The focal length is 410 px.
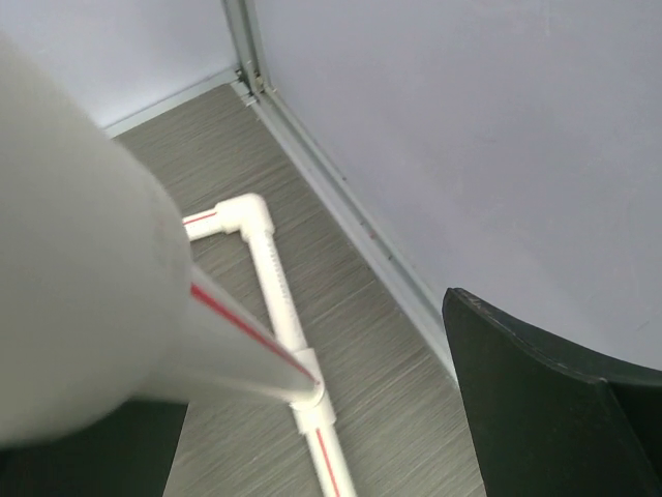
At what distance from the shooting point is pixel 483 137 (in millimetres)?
251

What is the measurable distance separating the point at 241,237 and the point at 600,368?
0.382 metres

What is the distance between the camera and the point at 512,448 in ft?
0.306

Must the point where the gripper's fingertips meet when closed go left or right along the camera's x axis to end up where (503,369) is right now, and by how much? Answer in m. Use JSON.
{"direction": "right", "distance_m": 0.044}

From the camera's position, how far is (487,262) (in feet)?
1.056

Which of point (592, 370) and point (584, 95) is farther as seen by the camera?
point (584, 95)

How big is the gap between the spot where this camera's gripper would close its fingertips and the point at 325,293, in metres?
0.256

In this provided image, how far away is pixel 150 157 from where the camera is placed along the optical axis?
46.8 cm

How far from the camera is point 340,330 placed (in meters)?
0.389

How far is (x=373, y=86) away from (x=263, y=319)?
0.766ft

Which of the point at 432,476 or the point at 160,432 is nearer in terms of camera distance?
the point at 160,432

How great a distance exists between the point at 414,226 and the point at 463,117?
6.22 inches

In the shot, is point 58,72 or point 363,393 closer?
point 363,393

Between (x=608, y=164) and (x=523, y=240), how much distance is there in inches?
3.47

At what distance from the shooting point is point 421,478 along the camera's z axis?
1.117ft

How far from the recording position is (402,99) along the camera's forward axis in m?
0.306

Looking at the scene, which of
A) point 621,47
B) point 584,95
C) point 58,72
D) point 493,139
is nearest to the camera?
point 621,47

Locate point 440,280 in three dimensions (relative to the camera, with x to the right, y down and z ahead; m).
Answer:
(0.110, 0.032, 0.414)

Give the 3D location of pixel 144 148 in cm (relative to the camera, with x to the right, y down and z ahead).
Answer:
(-22.1, -11.7, 47.3)

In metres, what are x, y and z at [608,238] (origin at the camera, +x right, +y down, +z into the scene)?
(0.145, -0.005, 0.210)

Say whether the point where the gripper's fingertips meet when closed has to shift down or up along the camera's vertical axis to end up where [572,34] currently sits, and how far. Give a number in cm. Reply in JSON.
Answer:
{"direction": "up", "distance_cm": 10.9}

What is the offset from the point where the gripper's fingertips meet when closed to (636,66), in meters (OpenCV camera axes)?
(0.122, -0.089, 0.007)

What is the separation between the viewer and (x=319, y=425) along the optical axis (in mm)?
332

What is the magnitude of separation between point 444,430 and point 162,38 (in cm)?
50.6

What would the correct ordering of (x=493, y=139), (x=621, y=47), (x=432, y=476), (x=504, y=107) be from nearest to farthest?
(x=621, y=47)
(x=504, y=107)
(x=493, y=139)
(x=432, y=476)

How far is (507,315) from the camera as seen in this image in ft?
0.367

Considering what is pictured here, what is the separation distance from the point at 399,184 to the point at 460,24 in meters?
0.176
